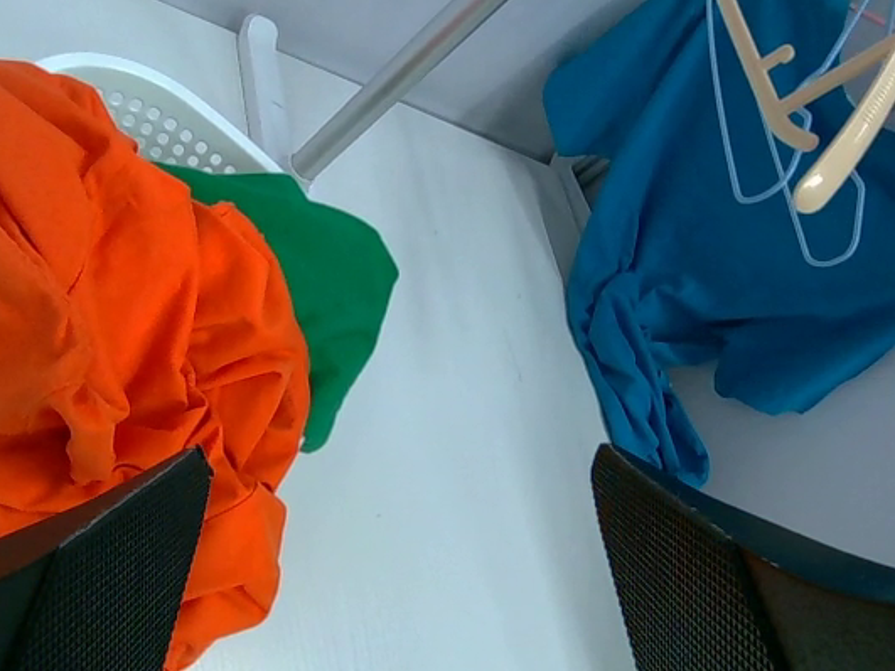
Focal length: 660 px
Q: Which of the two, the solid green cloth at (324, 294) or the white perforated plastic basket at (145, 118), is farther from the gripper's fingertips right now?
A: The white perforated plastic basket.
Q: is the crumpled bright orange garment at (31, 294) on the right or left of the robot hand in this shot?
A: Left.
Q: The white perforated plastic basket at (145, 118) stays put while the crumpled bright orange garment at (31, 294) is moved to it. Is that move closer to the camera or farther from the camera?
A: Farther.
